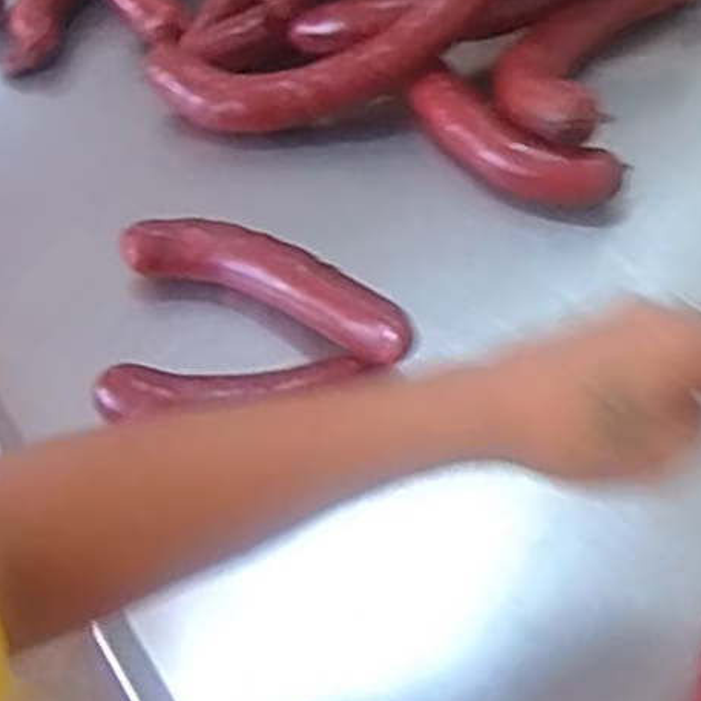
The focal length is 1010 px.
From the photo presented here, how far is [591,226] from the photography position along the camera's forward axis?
702mm

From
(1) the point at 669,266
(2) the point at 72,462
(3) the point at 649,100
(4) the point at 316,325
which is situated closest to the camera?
(2) the point at 72,462

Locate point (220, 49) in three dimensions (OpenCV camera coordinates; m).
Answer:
(-0.108, -0.250, 0.818)

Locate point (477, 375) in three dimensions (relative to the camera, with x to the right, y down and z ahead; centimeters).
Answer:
(4.7, 0.9, 37.7)

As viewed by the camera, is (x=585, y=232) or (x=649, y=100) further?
(x=649, y=100)

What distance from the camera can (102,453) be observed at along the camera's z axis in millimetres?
352

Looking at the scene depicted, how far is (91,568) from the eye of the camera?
35.6 centimetres

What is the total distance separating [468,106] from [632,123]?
131mm

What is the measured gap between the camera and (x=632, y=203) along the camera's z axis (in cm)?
70.8

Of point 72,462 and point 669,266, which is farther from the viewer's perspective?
point 669,266

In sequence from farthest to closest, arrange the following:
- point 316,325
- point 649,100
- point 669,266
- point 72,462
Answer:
1. point 649,100
2. point 669,266
3. point 316,325
4. point 72,462

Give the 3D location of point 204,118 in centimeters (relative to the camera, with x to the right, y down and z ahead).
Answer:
(-11.1, -17.7, 75.3)

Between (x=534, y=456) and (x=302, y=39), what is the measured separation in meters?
0.50

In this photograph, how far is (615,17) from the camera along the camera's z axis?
0.79 m

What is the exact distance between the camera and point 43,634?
367 millimetres

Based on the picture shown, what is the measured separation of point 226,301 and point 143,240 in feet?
0.23

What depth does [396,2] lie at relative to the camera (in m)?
0.75

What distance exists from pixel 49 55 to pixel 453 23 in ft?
1.17

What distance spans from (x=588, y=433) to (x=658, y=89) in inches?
19.29

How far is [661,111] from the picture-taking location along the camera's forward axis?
0.76m

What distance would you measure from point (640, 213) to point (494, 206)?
0.10 m

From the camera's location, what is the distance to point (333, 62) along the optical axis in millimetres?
737
